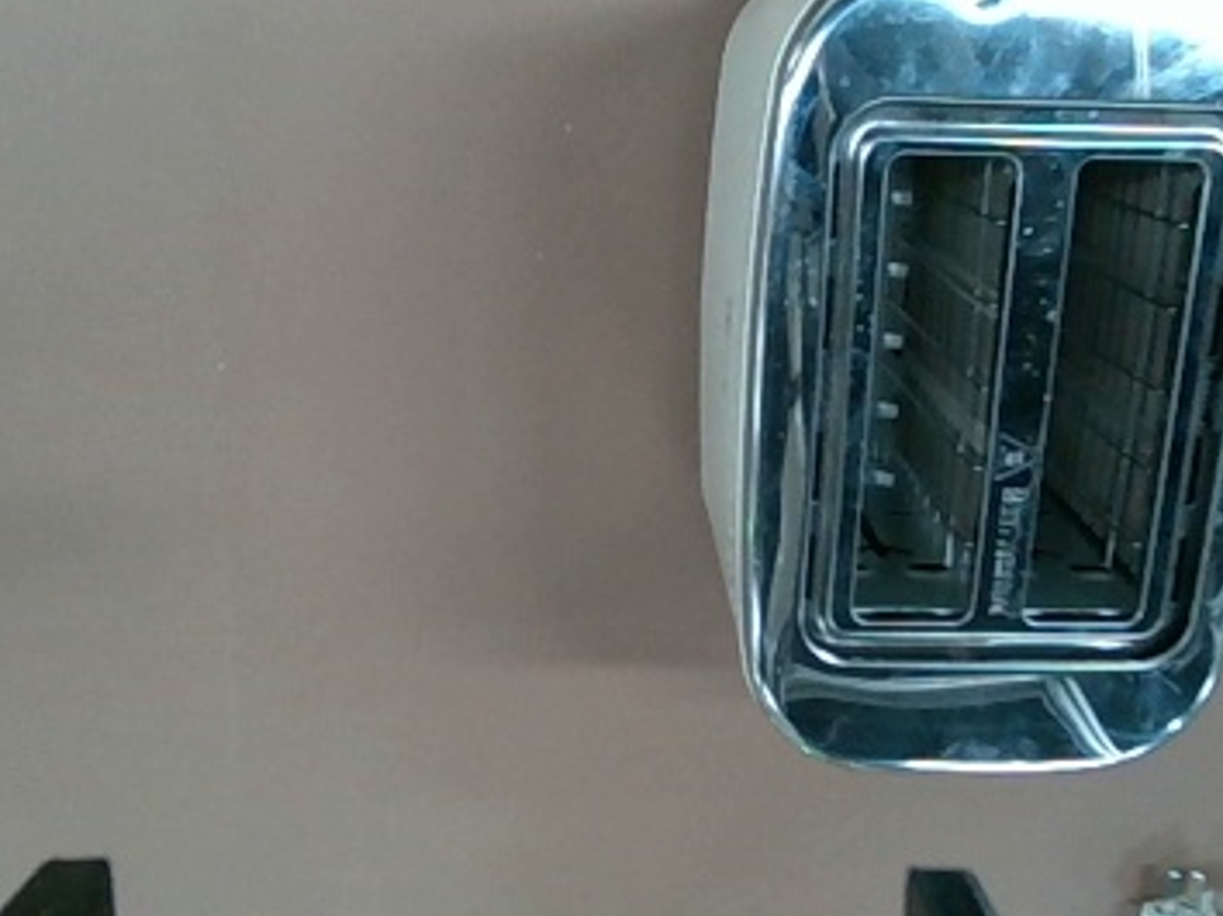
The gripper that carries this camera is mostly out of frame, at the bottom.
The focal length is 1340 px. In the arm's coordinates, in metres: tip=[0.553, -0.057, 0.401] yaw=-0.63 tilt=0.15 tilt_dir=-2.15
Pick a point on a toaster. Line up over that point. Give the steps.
Toaster: at (1020, 409)
Going straight down, the gripper lands at: (566, 296)
Offset right in the image: about 0.131 m
Offset up in the image: about 0.000 m
Image right, in the arm's axes = (cos(yaw), sin(yaw)) = (cos(-0.63), sin(-0.63)) = (0.808, -0.589)
Image up, in the arm's axes = (-sin(yaw), cos(yaw)) = (0.589, 0.808)
Move = offset right * image right + offset up * image up = 0.131 * (0.808, -0.589) + 0.000 * (0.589, 0.808) = (0.106, -0.077) m
New position = tip + move = (0.553, -0.057) + (0.106, -0.077) = (0.659, -0.134) m
Length of the move = sqrt(0.106^2 + (-0.077)^2) = 0.131 m
Lined up before the move (within 0.02 m)? 0.131 >= 0.02, so no
